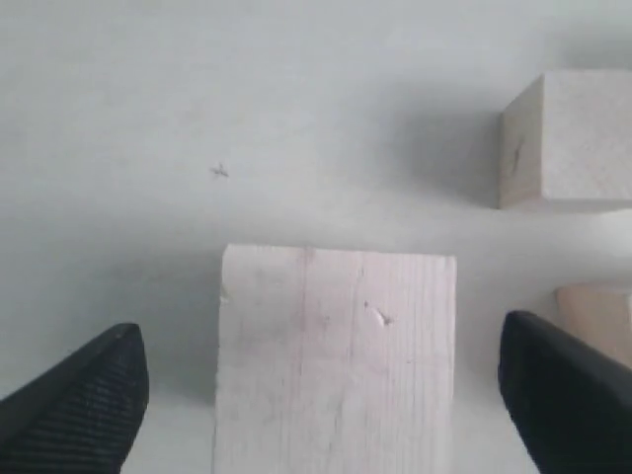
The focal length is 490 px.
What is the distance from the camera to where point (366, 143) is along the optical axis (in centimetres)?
24.5

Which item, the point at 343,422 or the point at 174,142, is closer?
the point at 343,422

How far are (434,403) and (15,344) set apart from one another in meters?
0.214

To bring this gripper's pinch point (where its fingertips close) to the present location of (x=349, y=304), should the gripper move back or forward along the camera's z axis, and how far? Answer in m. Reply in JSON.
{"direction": "forward", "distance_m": 0.044}

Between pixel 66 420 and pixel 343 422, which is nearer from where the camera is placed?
pixel 66 420

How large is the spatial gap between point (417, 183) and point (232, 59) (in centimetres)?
11.3

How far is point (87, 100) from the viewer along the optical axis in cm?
25.5

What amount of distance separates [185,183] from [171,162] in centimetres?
1.3

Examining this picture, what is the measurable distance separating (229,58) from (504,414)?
0.221 metres

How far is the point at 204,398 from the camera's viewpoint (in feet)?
0.800

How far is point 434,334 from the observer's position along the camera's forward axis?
0.162 m

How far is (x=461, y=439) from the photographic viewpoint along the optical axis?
0.234 m

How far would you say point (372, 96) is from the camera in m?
0.246

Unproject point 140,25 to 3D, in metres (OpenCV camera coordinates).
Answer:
(-0.090, -0.100, 0.254)

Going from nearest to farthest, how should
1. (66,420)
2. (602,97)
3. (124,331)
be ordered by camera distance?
1. (66,420)
2. (124,331)
3. (602,97)

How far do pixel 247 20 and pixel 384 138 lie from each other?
9.3 cm

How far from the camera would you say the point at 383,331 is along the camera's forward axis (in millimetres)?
163

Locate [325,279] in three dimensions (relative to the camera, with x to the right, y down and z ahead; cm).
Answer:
(0.4, 2.1, 16.5)

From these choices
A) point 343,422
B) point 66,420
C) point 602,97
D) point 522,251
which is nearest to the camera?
point 66,420

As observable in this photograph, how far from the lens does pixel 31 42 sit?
25.8 centimetres

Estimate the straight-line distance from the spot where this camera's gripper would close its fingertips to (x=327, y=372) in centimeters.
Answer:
4.7

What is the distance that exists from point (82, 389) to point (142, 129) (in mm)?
185

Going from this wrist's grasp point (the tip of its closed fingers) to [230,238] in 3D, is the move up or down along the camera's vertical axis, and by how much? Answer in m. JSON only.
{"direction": "up", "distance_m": 0.023}

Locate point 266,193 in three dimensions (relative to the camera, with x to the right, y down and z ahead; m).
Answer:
(-0.025, -0.013, 0.247)

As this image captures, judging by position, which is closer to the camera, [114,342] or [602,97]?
[114,342]

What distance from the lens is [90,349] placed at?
10.2cm

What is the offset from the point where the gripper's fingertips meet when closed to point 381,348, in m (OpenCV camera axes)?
(0.021, 0.010, 0.042)
